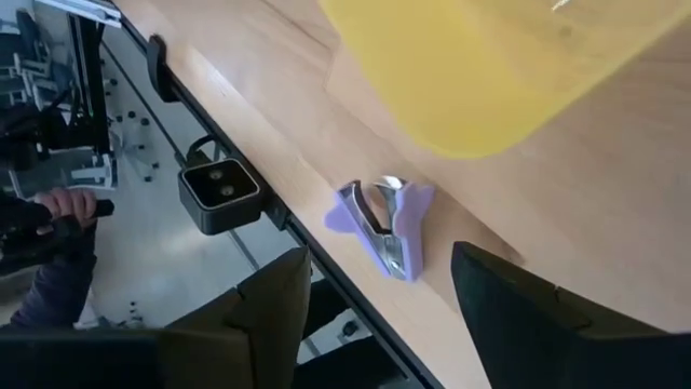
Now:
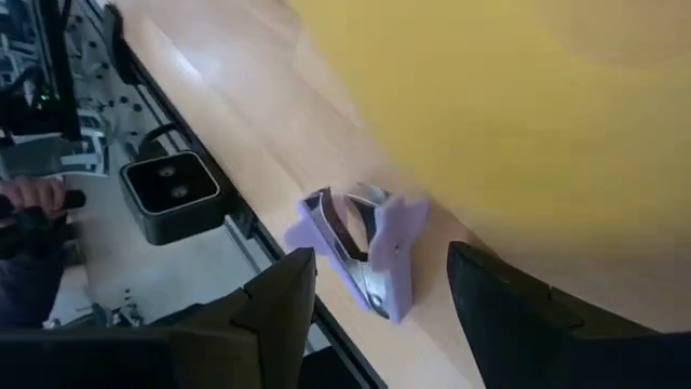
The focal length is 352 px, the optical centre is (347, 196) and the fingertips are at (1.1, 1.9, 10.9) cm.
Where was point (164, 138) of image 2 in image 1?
[207, 148]
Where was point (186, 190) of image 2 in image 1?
[232, 190]
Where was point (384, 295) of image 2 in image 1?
[402, 260]
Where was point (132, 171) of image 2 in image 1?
[188, 174]
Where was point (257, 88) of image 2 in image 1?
[293, 104]
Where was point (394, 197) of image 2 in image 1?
[409, 183]
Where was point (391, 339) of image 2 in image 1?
[407, 300]
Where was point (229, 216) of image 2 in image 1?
[264, 212]
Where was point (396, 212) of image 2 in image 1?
[410, 194]
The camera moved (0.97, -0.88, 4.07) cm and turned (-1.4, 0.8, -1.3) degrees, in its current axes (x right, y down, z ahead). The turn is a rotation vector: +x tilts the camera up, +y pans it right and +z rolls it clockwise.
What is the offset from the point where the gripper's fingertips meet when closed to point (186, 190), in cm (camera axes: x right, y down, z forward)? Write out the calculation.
In image 1: (232, 190)
Lens distortion: small
Corrected for the turn = (232, 190) rotated by (1.4, -0.8, 1.3) degrees = (227, 179)
Disparity in x = 227 - 186 = 41 px
Pixels from centre = 227 - 347 = -120 px
Depth = (focal length * move right - pixels from centre * move ahead) / disparity = (352 * 0.97 - (-120) * 4.07) / 41 = (341.44 - (-488.4)) / 41 = 829.84 / 41 = 20.2 cm
Right of the camera = (x - centre x) * depth / focal length = (186 - 347) * 20.2 / 352 = -9.2 cm
Down from the camera = (y - centre y) * depth / focal length = (190 - 196) * 20.2 / 352 = -0.3 cm
Offset = (right, down, depth) - fingertips = (-9.2, -0.3, 20.2) - (1.1, 1.9, 10.9) = (-10.3, -2.2, 9.3) cm
If I closed now, would that point be between the fingertips? no
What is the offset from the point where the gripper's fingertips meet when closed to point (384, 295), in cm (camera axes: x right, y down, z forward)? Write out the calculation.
In image 1: (402, 260)
Lens distortion: small
Corrected for the turn = (402, 260) rotated by (1.4, -0.8, 1.3) degrees = (395, 252)
Disparity in y = 252 - 295 = -43 px
Pixels from centre = 252 - 196 = 56 px
Depth = (focal length * move down - pixels from centre * move ahead) / disparity = (352 * (-0.88) - 56 * 4.07) / (-43) = (-309.76 - 227.92) / (-43) = -537.68 / (-43) = 12.5 cm
Right of the camera = (x - centre x) * depth / focal length = (384 - 347) * 12.5 / 352 = 1.3 cm
Down from the camera = (y - centre y) * depth / focal length = (295 - 196) * 12.5 / 352 = 3.5 cm
Offset = (right, down, depth) - fingertips = (1.3, 3.5, 12.5) - (1.1, 1.9, 10.9) = (0.2, 1.6, 1.6) cm
If I closed now, would that point be between the fingertips? no
